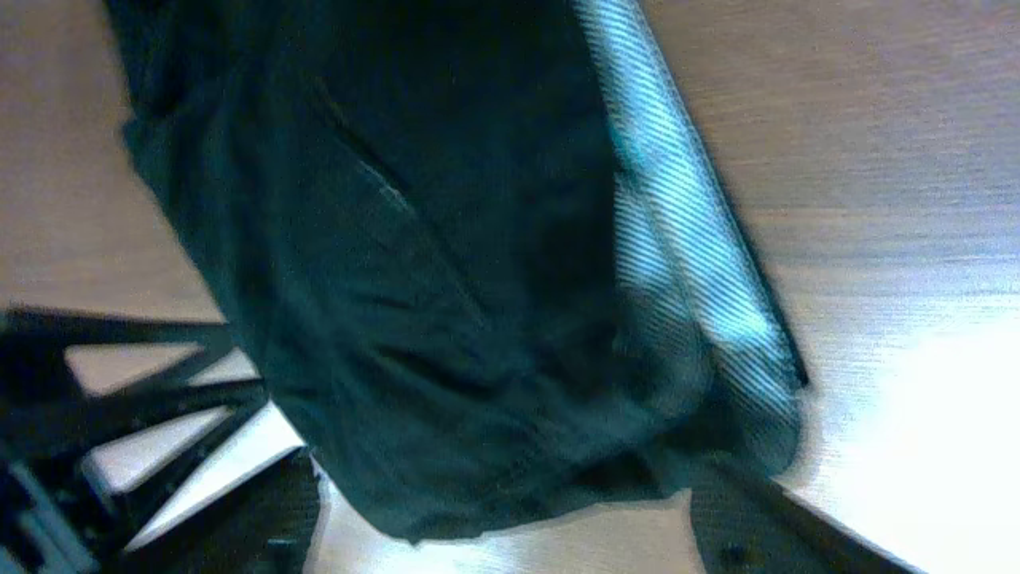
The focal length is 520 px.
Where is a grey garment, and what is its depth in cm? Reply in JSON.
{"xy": [695, 292], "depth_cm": 19.0}
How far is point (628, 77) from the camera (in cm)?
18.4
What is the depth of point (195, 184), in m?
0.28
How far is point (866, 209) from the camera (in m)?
0.17
